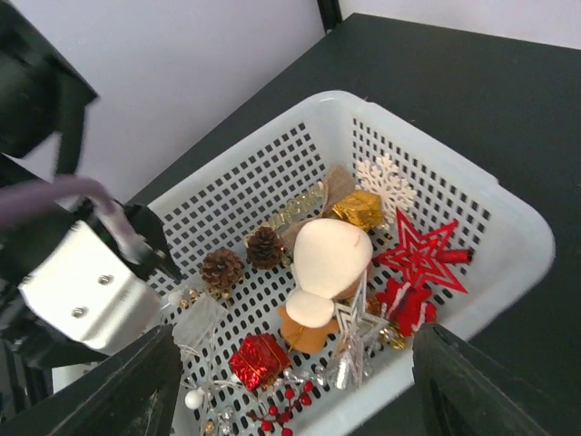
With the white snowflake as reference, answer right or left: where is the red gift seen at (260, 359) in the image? Left
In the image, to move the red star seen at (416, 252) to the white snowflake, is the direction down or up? Up
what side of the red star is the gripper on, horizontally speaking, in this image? Left
